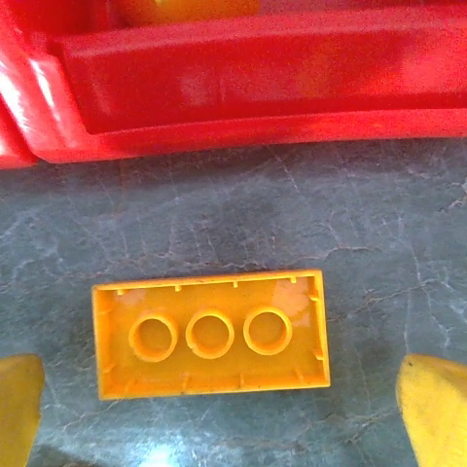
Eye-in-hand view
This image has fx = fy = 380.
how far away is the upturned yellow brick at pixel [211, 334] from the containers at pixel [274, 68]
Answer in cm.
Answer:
7.3 cm
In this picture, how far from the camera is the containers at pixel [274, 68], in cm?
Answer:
7.9 cm
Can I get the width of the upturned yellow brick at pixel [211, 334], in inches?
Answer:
1.3 in
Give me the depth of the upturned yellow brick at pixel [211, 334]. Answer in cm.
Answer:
11.0 cm
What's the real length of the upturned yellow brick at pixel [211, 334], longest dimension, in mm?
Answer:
65 mm
